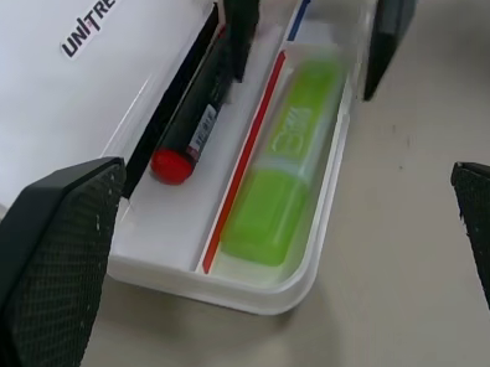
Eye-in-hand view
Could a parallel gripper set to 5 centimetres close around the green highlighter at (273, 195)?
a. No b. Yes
b.
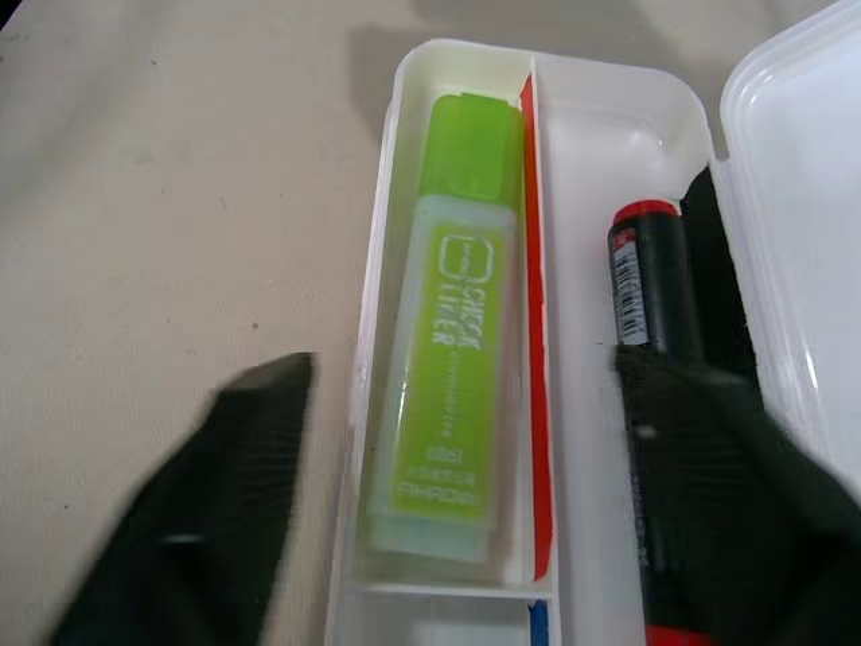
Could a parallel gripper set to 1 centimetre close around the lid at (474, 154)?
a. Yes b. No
b.
